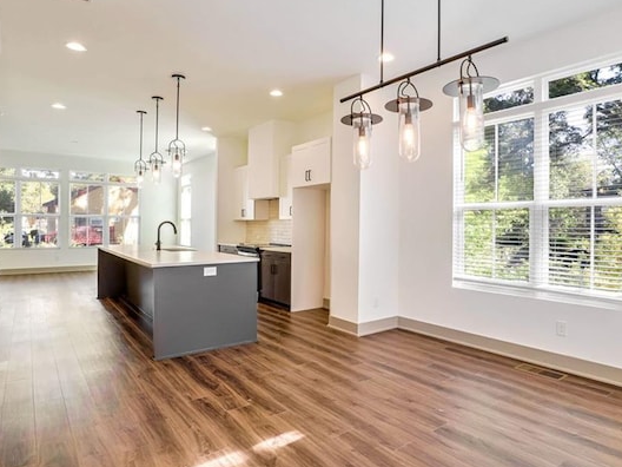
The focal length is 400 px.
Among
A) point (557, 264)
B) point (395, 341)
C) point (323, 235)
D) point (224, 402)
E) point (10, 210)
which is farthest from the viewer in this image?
point (10, 210)

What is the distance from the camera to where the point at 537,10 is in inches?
123

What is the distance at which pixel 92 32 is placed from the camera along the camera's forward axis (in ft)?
12.1

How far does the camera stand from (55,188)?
10.4 meters

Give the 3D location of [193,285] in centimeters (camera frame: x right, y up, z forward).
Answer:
(-111, -50, 393)

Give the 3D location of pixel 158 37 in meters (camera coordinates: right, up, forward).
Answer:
(-1.37, 1.77, 3.73)

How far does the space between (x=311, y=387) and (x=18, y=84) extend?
5153 millimetres

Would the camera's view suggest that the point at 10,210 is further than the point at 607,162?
Yes

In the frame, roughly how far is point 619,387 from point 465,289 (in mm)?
1485

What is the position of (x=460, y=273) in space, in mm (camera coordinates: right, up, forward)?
(1592, -421, 4236)

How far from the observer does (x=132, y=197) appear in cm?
1143

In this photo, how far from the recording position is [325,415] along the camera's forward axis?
2.62 metres

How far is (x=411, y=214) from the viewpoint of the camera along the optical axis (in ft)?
15.3

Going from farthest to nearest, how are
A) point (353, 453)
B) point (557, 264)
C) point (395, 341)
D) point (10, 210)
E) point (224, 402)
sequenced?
point (10, 210), point (395, 341), point (557, 264), point (224, 402), point (353, 453)

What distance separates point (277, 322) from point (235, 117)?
330 centimetres

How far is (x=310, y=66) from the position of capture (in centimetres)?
436

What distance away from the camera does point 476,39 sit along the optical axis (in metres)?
3.61

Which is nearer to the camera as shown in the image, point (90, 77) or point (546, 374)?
point (546, 374)

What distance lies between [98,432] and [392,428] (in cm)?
174

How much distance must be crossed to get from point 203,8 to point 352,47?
139 cm

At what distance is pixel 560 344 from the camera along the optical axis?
3.36 m

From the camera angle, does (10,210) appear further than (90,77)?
Yes

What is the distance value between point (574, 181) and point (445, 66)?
180 centimetres
